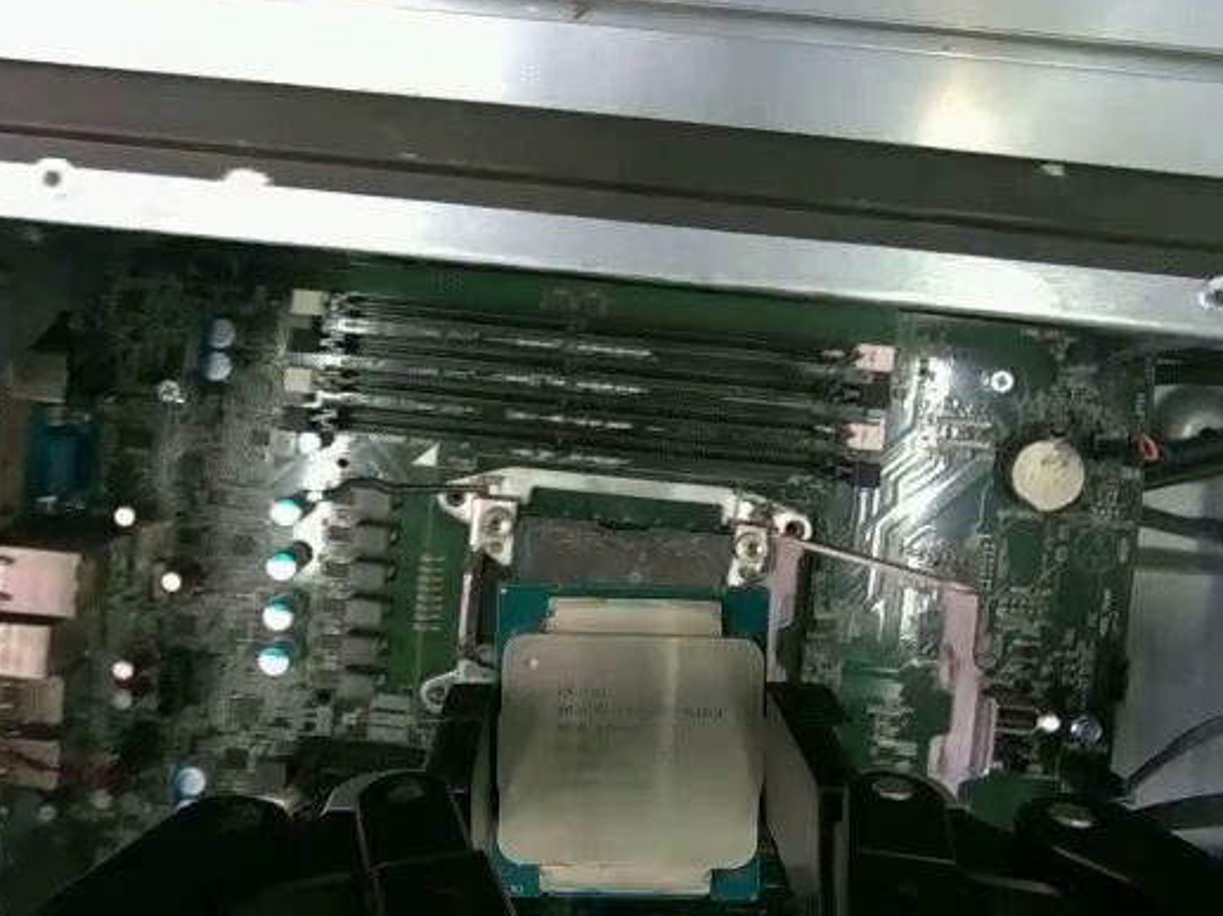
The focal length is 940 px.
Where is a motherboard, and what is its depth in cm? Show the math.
Position in the image: (322, 460)
Edges: (22, 544), (1126, 616)
Apparent size = √((1126 - 22)² + (616 - 544)²) = 1106 px
Physical size ≈ 29.9 cm
Distance = focal length × physical size / apparent size = 940 × 29.9 / 1106 = 25.4 cm
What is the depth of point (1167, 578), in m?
0.28
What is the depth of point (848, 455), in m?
0.25
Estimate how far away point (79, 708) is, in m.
0.26
